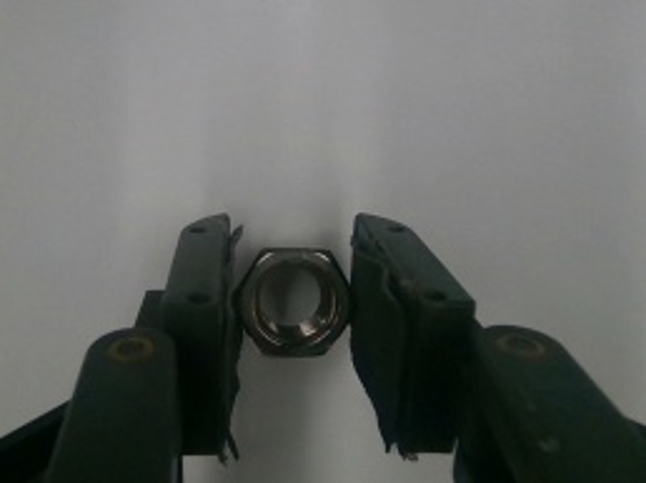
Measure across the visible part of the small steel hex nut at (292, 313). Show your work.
Physical span ≈ 1.7 cm
Opposite edges: (292, 249), (292, 354)
Span in the image = 354 − 249 = 105 px
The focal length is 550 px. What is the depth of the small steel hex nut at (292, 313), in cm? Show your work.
Distance = focal length × physical span / span in the image = 550 × 1.7 / 105 = 8.9 cm
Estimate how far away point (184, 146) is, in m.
0.113
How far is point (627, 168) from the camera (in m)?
0.113
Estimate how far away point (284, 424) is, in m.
0.115
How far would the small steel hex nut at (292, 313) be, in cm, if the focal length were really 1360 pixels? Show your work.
Distance = focal length × physical span / span in the image = 1360 × 1.7 / 105 = 22.0 cm
